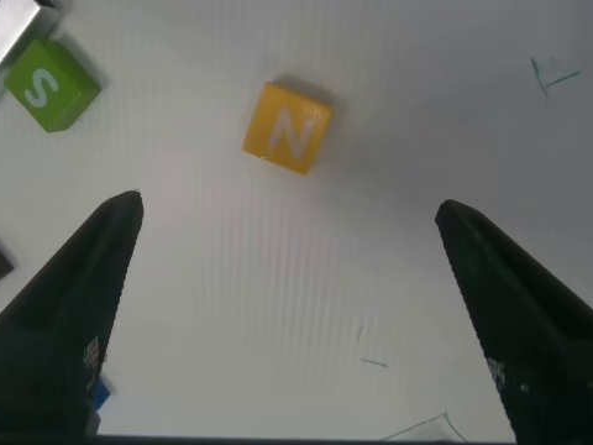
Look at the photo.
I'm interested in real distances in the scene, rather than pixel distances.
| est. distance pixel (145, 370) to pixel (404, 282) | 156 mm |
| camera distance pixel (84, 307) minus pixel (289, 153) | -84 mm |
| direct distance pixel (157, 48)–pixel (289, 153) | 76 mm |
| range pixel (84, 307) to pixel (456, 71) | 156 mm |
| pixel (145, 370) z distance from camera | 229 mm |
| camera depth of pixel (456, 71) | 164 mm |
